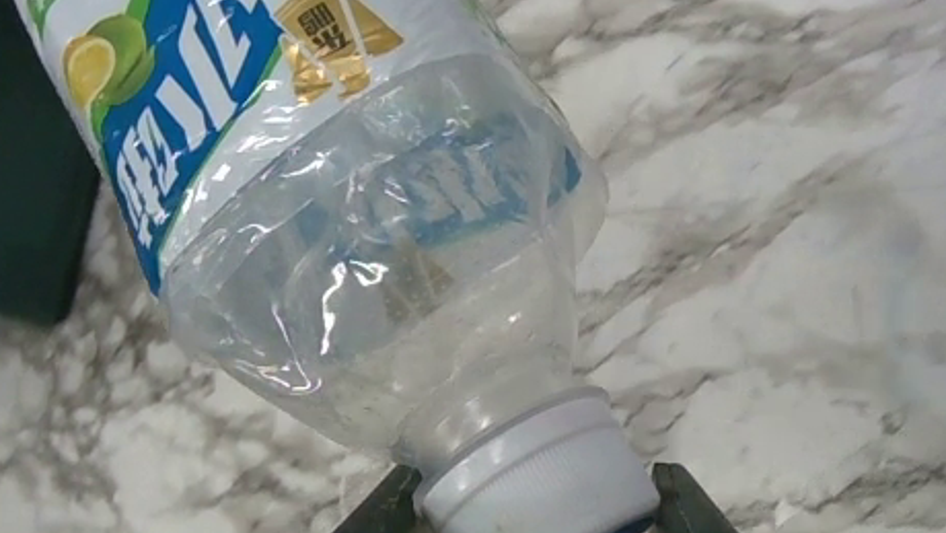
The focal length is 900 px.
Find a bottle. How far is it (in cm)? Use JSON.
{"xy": [362, 192], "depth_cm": 11.5}
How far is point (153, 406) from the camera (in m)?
0.47
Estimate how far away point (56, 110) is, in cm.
52.1
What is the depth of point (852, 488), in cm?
26.7
